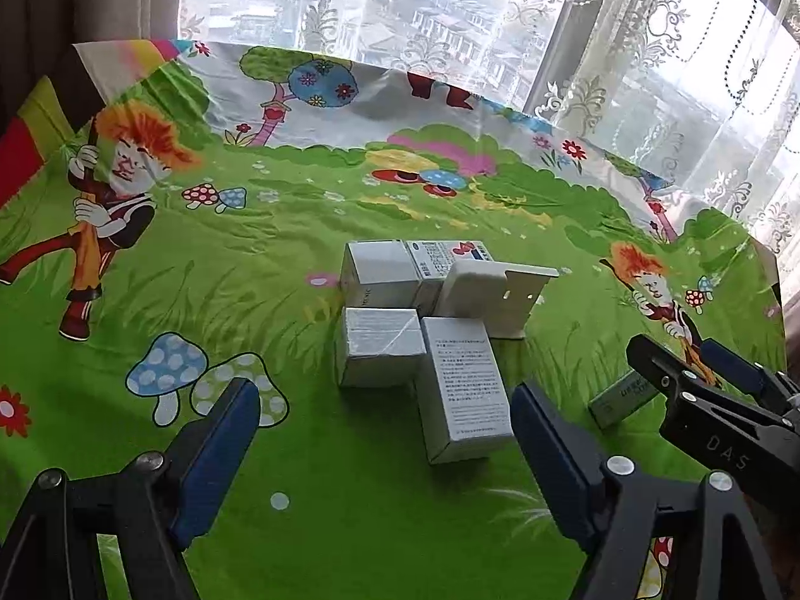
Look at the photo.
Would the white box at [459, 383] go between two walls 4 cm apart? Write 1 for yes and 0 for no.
0
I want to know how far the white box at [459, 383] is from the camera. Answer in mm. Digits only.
209
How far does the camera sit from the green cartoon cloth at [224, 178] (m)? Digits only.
0.353
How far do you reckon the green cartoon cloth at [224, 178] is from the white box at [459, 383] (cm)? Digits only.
29.1
